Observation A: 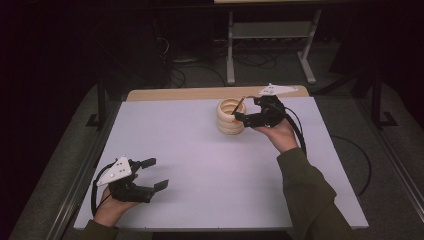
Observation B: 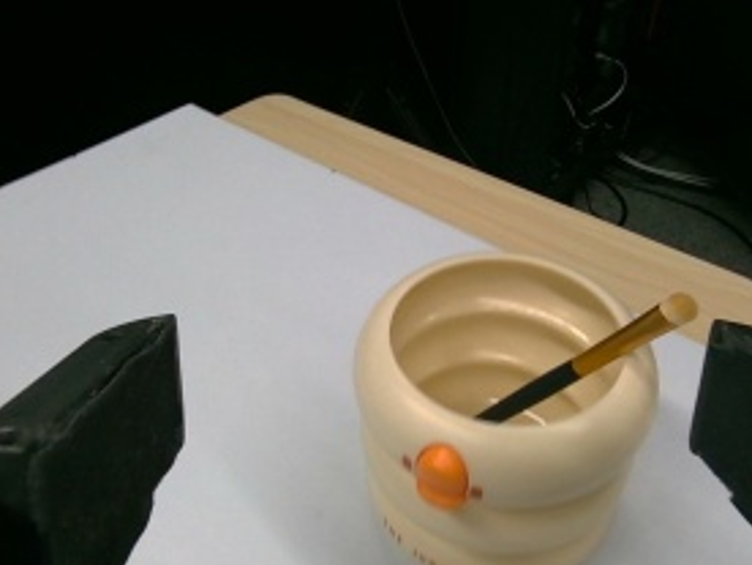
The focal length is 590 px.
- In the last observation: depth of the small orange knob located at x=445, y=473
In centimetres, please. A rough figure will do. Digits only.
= 17
